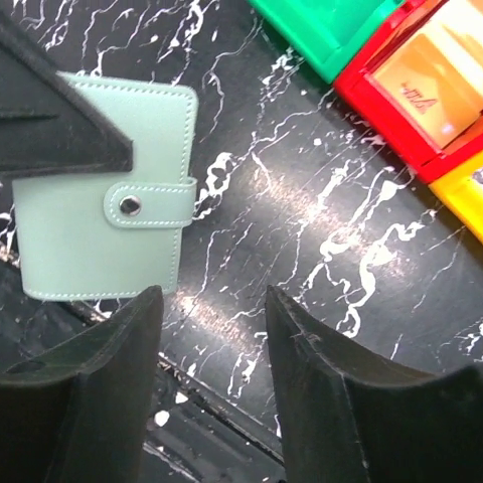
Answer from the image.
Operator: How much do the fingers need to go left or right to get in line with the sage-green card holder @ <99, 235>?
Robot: 0.053 m left.
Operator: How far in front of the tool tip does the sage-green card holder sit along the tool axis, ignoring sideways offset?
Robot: 0.039 m.
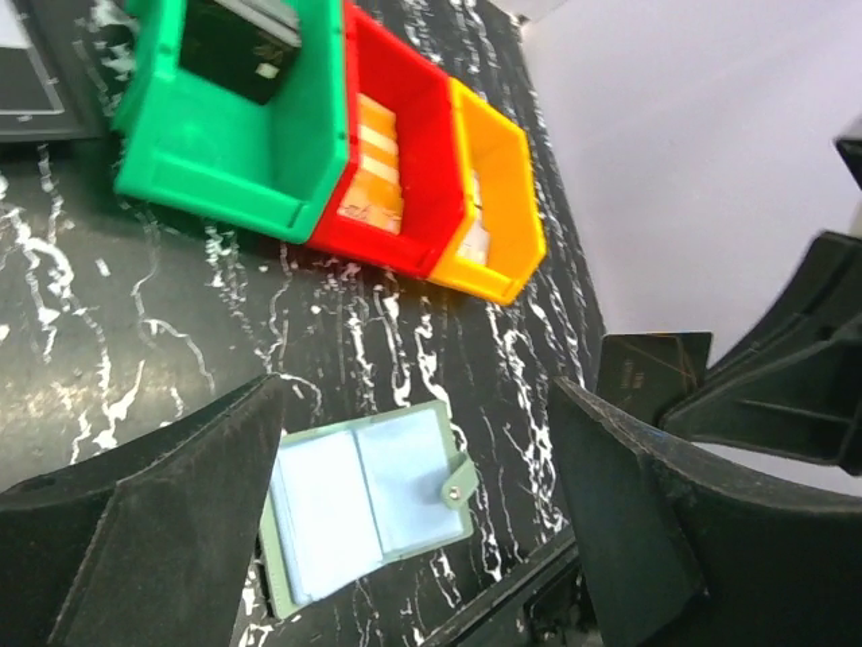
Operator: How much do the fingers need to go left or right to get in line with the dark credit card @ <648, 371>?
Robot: 0.107 m right.
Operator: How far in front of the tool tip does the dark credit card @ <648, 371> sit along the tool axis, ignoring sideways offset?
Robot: 0.059 m.
